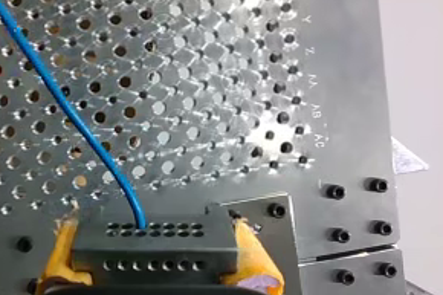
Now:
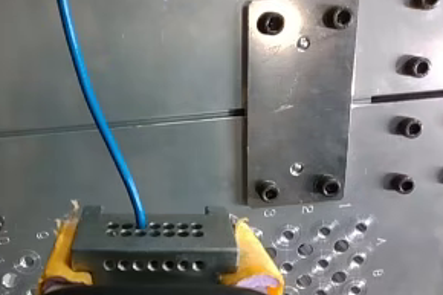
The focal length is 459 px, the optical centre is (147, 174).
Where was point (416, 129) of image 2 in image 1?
[350, 278]
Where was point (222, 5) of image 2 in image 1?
[199, 208]
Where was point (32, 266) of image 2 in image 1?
out of view
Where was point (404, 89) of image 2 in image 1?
[334, 250]
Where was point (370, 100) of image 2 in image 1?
[313, 258]
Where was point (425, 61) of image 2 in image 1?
[344, 232]
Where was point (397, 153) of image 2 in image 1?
out of view
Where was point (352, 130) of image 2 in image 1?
[303, 282]
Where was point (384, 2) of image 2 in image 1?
[307, 196]
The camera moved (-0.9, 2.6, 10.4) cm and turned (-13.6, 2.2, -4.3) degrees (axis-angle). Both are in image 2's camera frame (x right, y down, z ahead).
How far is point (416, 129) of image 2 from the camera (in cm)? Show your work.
In image 1: (350, 278)
Lens distortion: small
With the camera's turn undone = (350, 278) rotated by (13.6, -2.2, 4.3) degrees = (320, 180)
Shift in x = 320 - 416 = -96 px
Pixels from centre = 320 - 147 = 173 px
Depth = (focal length * move right - pixels from centre * move ahead) / shift = (459 * (-0.9) - 173 * 10.4) / (-96) = (-413.1 - 1799.2) / (-96) = -2212.3 / (-96) = 23.0 cm
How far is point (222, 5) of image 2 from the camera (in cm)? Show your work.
In image 1: (199, 208)
Lens distortion: small
With the camera's turn undone = (199, 208) rotated by (13.6, -2.2, 4.3) degrees = (183, 102)
Shift in y = 102 - 5 = 97 px
Pixels from centre = 102 - 174 = -72 px
Depth = (focal length * move down - pixels from centre * move ahead) / shift = (459 * 2.6 - (-72) * 10.4) / 97 = (1193.4 - (-748.8)) / 97 = 1942.2 / 97 = 20.0 cm
